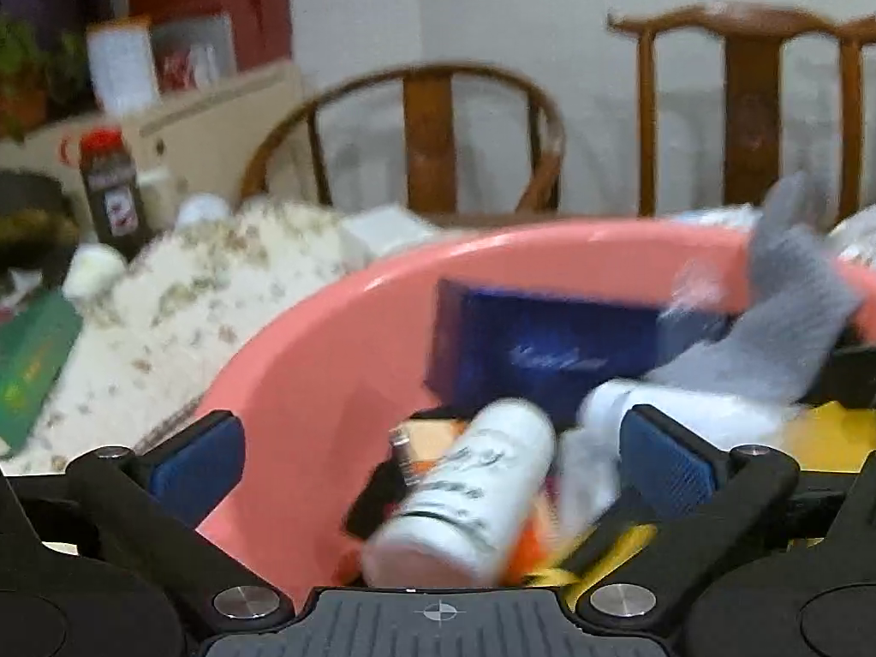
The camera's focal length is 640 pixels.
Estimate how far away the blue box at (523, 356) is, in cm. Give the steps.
Actual size ≈ 10.5 cm
Opposite edges: (432, 344), (644, 373)
Size in pixels = √((644 − 432)² + (373 − 344)²) = 214 px
Depth = focal length × actual size / size in pixels = 640 × 10.5 / 214 = 31.4 cm
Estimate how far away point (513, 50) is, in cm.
143.0
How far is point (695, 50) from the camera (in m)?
1.29
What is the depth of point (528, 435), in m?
0.24
